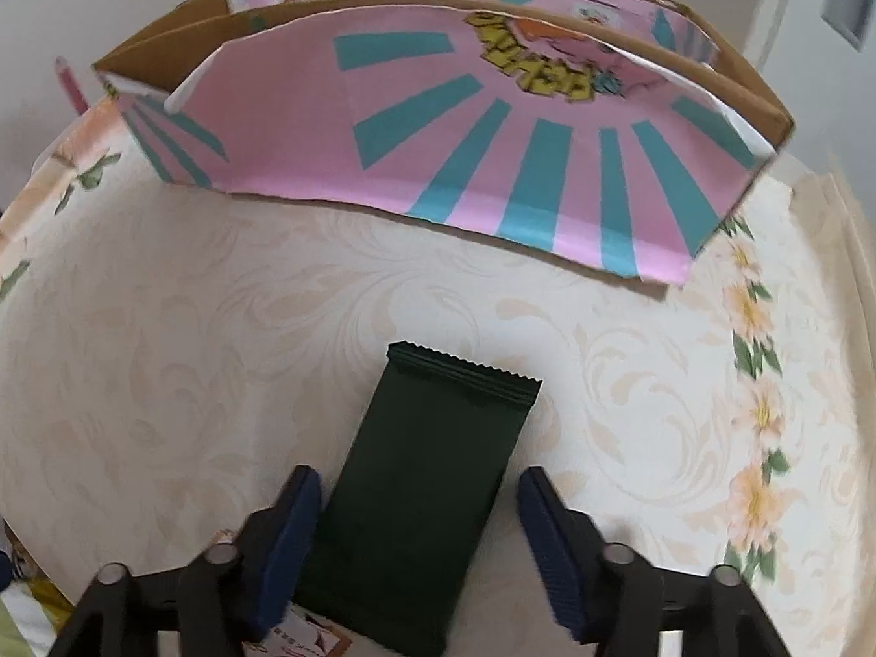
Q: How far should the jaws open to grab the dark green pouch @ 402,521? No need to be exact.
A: It's about 5 cm across.
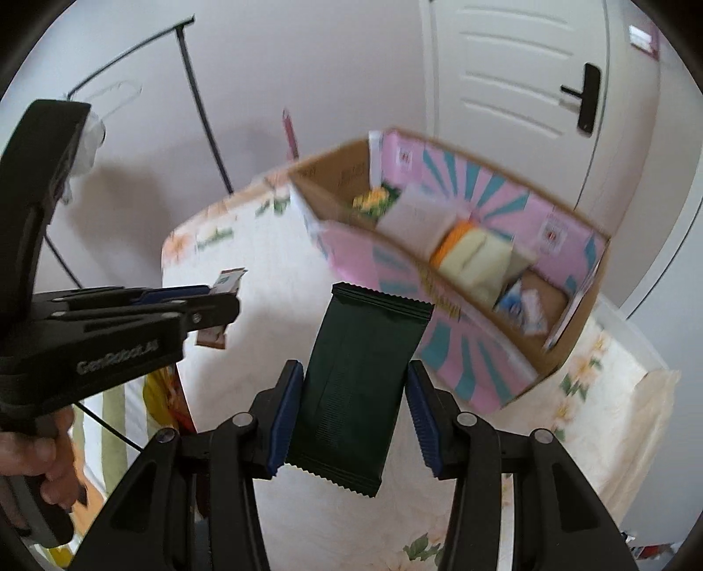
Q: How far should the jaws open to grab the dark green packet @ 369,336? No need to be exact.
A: It's about 4 cm across.
